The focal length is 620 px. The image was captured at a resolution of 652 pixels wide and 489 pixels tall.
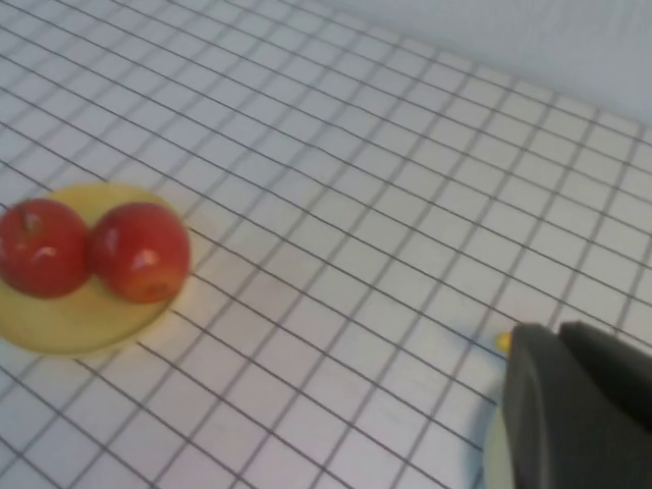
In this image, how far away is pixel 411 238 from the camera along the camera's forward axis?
2.017ft

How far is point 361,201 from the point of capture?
64.6 cm

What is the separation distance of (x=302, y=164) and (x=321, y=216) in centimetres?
8.0

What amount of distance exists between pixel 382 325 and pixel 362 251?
86 mm

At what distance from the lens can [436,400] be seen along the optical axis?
50.7 centimetres

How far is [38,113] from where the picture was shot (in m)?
0.733

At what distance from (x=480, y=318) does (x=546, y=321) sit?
0.059m

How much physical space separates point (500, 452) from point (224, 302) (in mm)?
266

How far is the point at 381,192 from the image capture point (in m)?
0.655

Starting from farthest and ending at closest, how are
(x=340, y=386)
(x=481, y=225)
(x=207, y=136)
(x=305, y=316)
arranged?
(x=207, y=136) > (x=481, y=225) > (x=305, y=316) > (x=340, y=386)

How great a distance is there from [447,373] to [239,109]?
0.405 metres

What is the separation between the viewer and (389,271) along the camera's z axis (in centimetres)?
59.0

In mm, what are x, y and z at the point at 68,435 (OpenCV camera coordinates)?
(-199, 139, 487)

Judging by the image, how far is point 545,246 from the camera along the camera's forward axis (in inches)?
24.07

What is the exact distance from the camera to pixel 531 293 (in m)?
0.576

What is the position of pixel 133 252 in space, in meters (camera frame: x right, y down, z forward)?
(-0.154, -0.005, 0.501)

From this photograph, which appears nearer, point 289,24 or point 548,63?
point 548,63

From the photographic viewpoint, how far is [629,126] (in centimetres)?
72.3

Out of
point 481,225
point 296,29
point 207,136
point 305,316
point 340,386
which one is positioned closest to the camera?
point 340,386

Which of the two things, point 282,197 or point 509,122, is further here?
point 509,122

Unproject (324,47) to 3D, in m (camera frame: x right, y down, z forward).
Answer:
(0.000, -0.278, 0.818)

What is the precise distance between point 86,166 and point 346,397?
1.282 feet

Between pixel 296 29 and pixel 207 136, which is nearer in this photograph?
pixel 207 136
